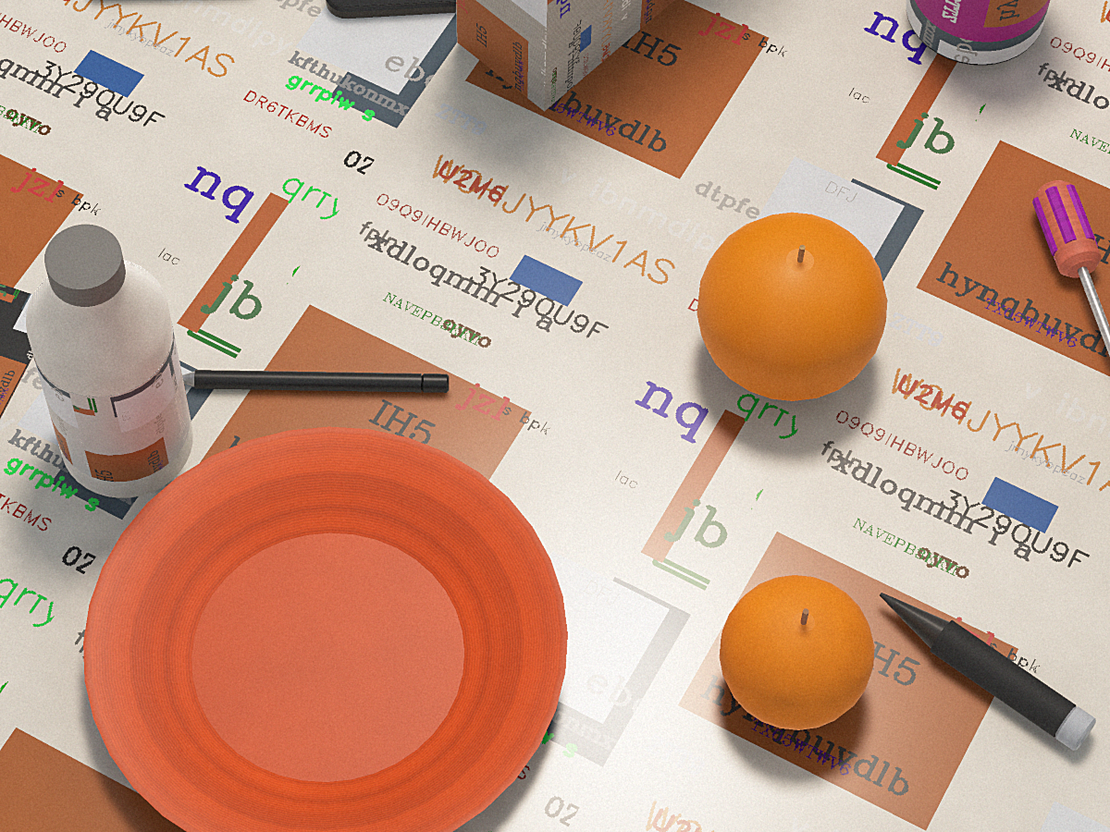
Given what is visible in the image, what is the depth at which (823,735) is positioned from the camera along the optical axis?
3.802 feet

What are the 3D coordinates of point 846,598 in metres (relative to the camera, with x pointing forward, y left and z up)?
(1.136, -0.118, -0.074)

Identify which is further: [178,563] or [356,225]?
[356,225]

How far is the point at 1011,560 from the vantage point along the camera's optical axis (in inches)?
47.23

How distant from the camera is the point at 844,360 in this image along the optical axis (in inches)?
46.78

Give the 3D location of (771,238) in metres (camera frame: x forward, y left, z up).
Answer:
(1.190, -0.092, 0.075)

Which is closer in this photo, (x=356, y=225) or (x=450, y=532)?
(x=450, y=532)

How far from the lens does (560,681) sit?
114.6 cm

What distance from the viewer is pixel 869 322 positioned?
119.0 cm

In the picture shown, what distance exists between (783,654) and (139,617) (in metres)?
0.27

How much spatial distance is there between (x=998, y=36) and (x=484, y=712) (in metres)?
0.41

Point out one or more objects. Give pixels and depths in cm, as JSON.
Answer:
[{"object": "pen", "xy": [317, 381], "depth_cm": 122.7}, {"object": "bottle", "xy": [108, 366], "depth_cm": 111.5}]

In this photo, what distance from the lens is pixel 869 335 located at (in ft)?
3.91

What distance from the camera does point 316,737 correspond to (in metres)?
1.15

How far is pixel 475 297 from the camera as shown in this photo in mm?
1259

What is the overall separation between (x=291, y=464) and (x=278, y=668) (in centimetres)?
9.1

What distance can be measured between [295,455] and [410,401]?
62 millimetres
